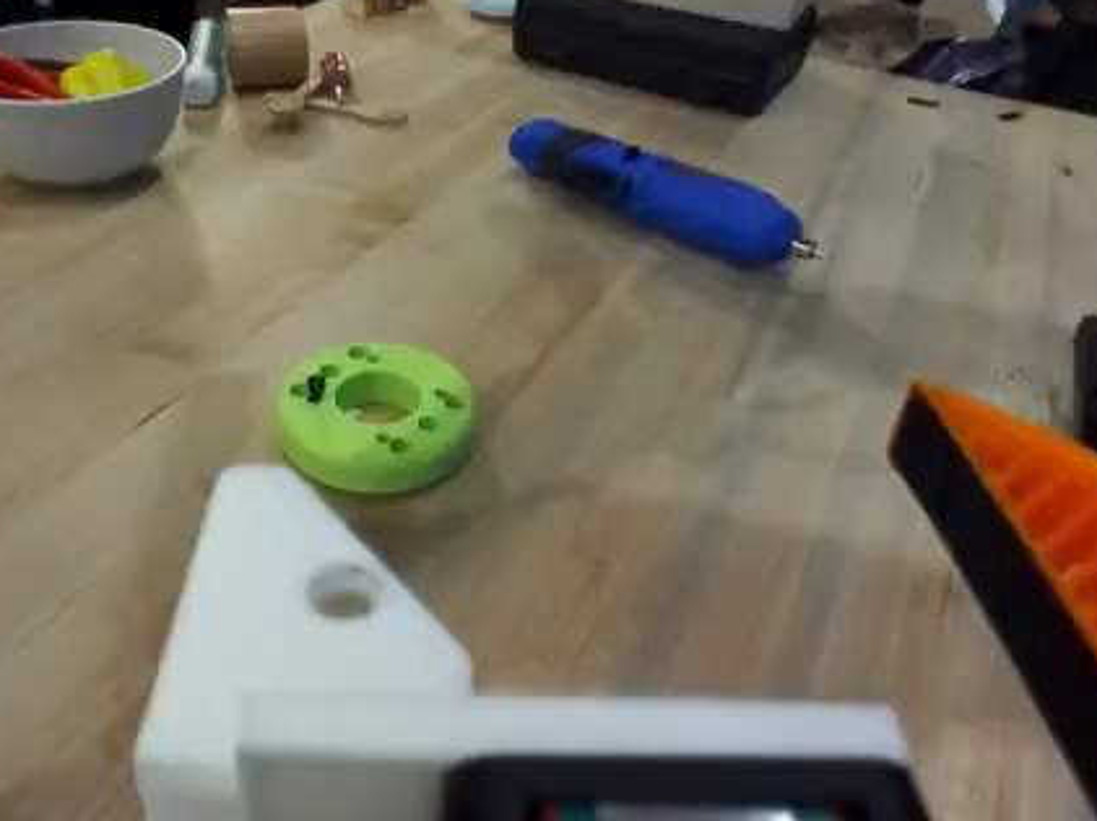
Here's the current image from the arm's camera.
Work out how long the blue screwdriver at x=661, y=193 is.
21 centimetres
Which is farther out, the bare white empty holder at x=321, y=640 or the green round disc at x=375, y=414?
the green round disc
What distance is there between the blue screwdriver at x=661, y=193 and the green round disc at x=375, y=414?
25 centimetres
